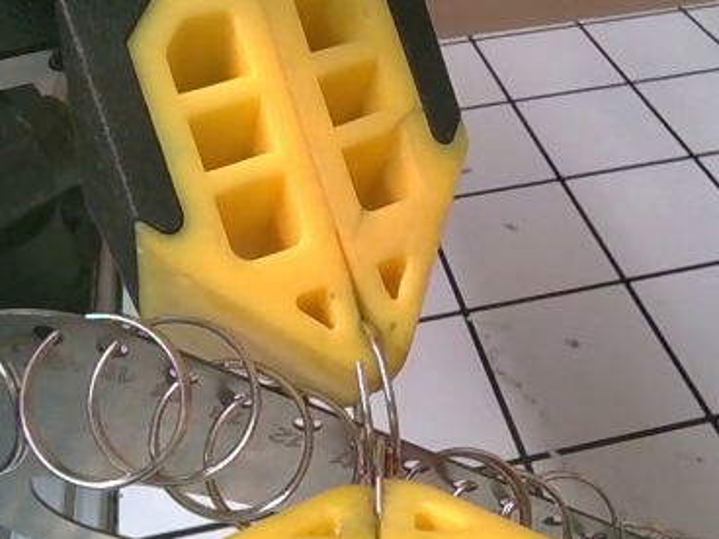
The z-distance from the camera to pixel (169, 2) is 10.4 cm.
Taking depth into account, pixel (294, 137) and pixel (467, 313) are 35.4 cm apart.
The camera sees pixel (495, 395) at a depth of 41.1 cm.
